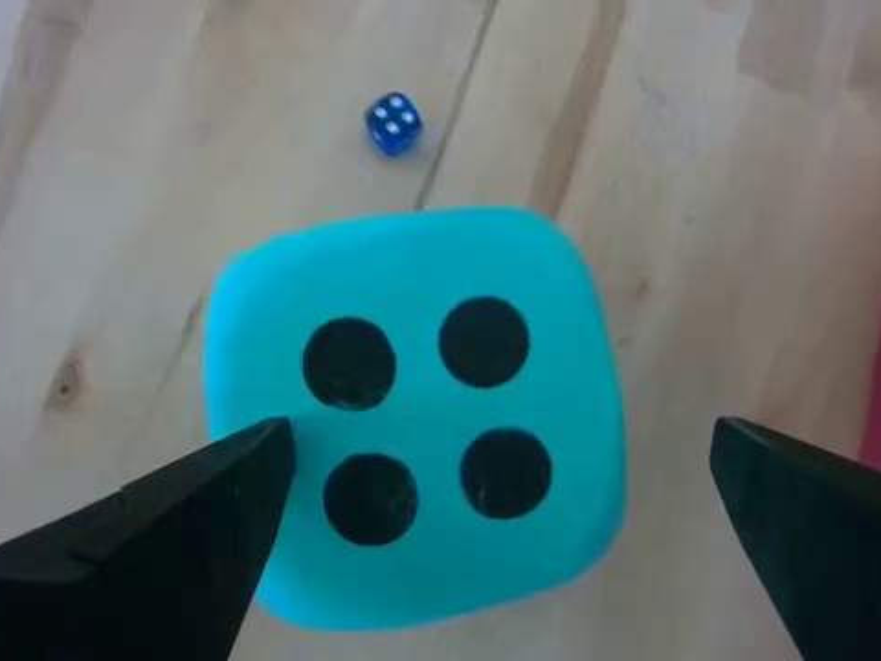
Would the tiny blue die at pixel column 391, row 116 remain out ahead of the end effector after it moves 4 centimetres forward? (Y/N)
Y

How far must the fingertips go to be at the teal die at pixel column 406, row 333 (centimetres)? A rough figure will do. Reply in plain English.
Right now, the teal die at pixel column 406, row 333 is 3 centimetres from the gripper tips.

From the jaws, how far left or right is the tiny blue die at pixel column 391, row 116 (centimetres)? A rough figure will do. Reply in plain English.
The side-to-side move that centers the gripper on the tiny blue die at pixel column 391, row 116 is 3 centimetres to the left.

in my own camera frame should I move up or down so I'm pointing straight at the tiny blue die at pixel column 391, row 116
Reply in plain English.
In the gripper's camera frame, the direction toward the tiny blue die at pixel column 391, row 116 is up.

